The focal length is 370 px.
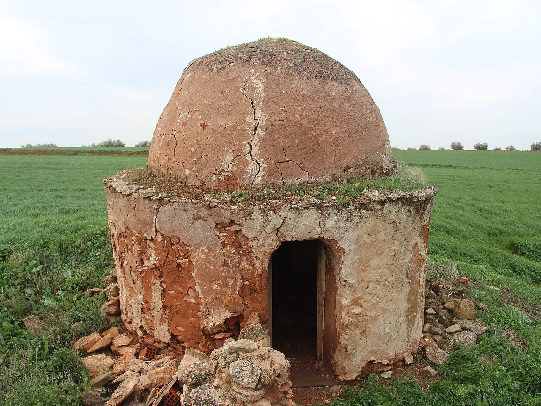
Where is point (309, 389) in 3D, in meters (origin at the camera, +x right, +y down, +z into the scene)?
(0.37, 1.74, 3.44)

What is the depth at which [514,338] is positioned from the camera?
13.6 ft

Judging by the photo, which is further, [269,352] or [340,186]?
[340,186]

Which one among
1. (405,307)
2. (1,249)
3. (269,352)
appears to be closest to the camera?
(269,352)

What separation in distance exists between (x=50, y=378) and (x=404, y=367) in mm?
3387

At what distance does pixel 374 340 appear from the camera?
11.6ft

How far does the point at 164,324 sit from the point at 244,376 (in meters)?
1.48

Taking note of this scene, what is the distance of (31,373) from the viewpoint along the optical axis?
10.6 ft

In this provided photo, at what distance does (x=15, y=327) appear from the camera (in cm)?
405

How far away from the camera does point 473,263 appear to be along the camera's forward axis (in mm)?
7363

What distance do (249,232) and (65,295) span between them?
3203 mm

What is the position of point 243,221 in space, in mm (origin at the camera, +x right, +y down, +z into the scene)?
(-225, 153, 3060)

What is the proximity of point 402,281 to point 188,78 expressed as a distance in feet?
9.85

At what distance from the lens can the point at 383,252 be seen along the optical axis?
11.1ft

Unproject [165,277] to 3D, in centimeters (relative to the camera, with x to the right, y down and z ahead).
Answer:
(-98, 69, 340)

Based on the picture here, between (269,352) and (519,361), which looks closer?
(269,352)

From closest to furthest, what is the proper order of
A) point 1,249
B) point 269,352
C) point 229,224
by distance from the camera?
point 269,352 → point 229,224 → point 1,249

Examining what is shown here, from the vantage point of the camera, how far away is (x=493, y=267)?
7202 millimetres

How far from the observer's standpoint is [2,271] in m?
4.99

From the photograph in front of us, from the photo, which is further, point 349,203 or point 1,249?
point 1,249

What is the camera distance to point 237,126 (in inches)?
132

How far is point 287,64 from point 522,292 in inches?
188

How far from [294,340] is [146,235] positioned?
2.22 m
